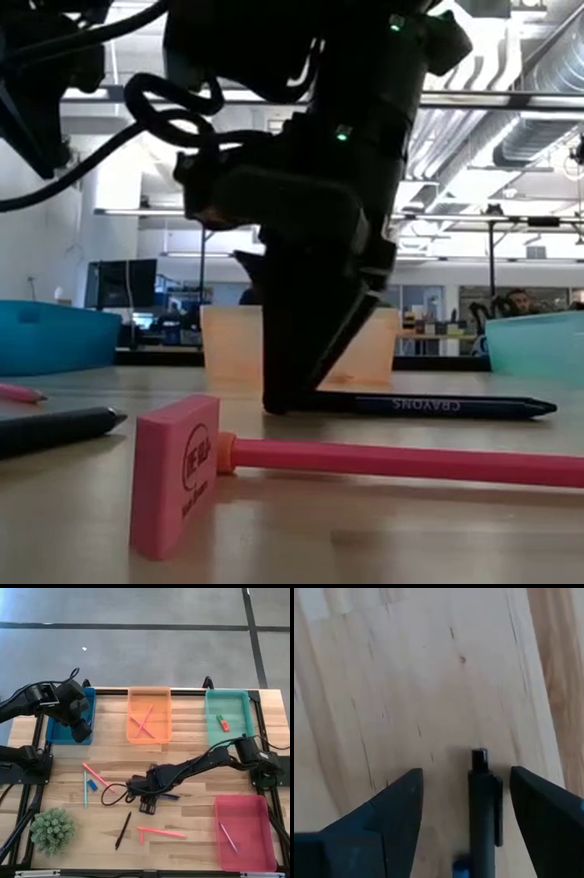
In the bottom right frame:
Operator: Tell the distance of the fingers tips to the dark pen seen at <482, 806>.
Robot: 20 millimetres.
